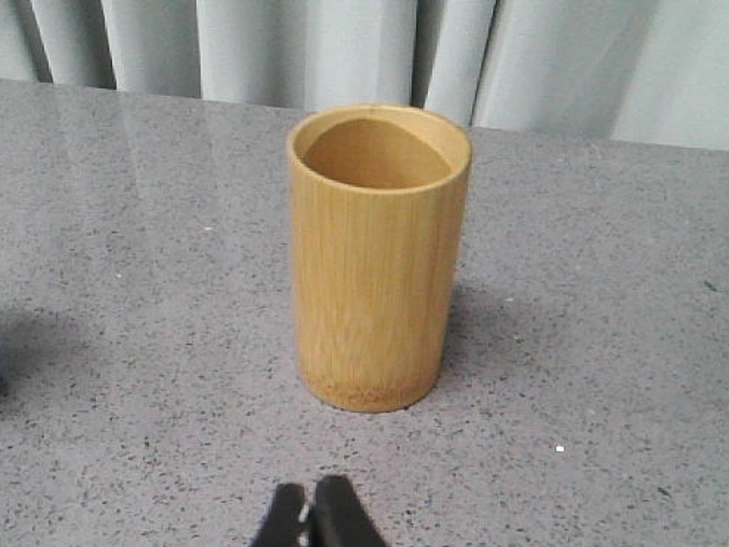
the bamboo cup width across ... 7.2 cm
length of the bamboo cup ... 14.4 cm
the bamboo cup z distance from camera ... 35.0 cm
